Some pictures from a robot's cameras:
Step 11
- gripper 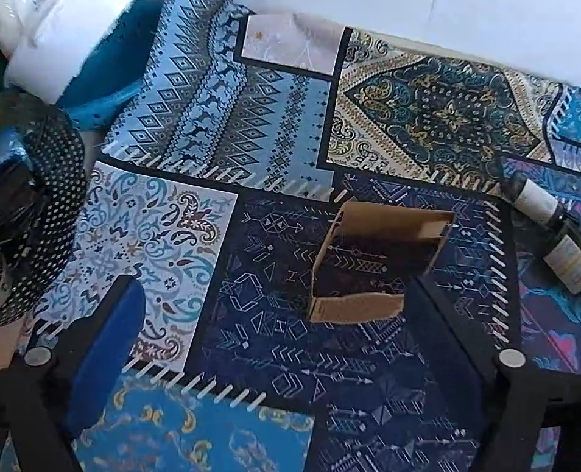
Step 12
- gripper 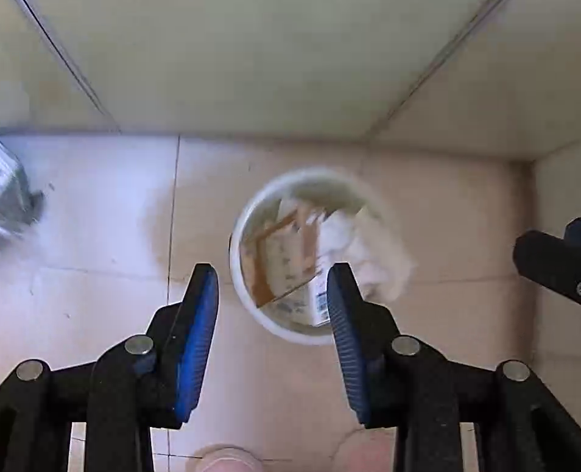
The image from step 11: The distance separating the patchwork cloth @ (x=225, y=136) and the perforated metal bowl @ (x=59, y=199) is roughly 146 mm.
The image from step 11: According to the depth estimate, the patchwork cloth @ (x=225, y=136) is 300 mm from the camera.
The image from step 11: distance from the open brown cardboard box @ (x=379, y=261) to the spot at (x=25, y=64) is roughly 277 mm
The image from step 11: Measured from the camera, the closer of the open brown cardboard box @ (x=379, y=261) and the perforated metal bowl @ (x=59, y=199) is the perforated metal bowl.
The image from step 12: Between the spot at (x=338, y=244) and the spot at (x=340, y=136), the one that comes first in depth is the spot at (x=338, y=244).
